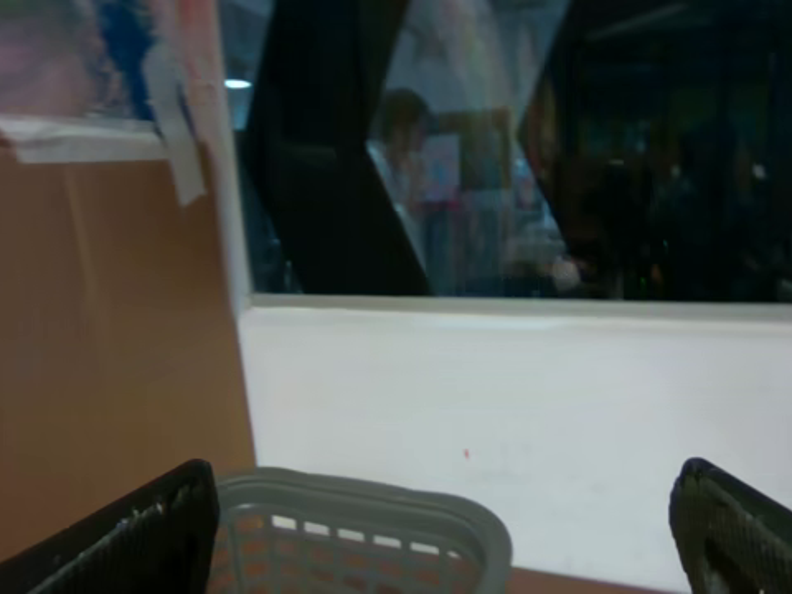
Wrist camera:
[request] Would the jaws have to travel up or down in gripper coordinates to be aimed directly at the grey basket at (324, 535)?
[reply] down
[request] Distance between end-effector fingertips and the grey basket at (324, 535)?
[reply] roughly 43.9 cm
